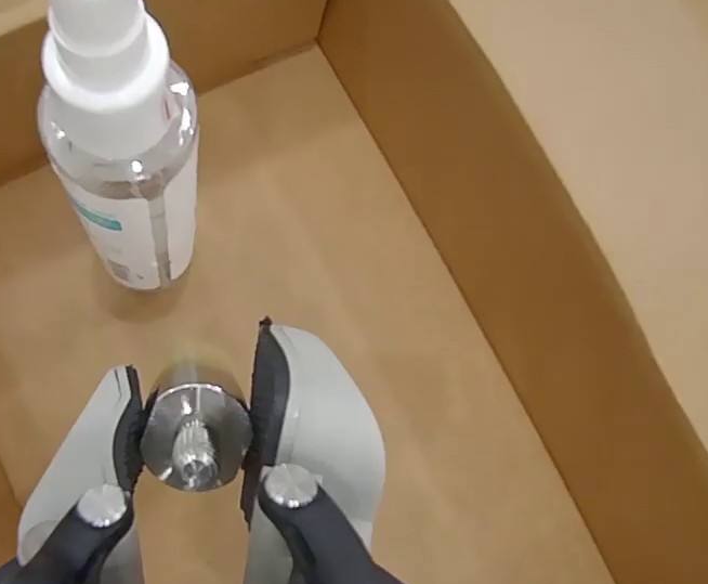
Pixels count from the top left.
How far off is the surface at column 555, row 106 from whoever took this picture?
About 198 millimeters from the camera.
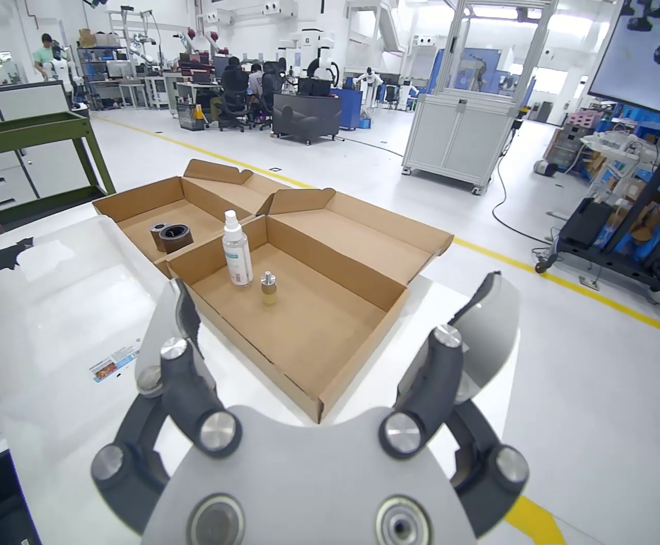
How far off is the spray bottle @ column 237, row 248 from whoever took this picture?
About 393 millimeters from the camera.
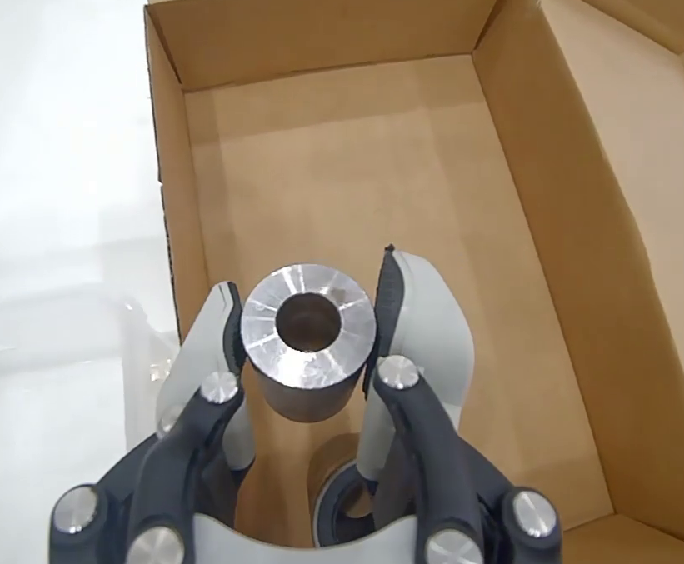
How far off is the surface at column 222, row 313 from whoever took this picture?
About 108 millimeters from the camera.
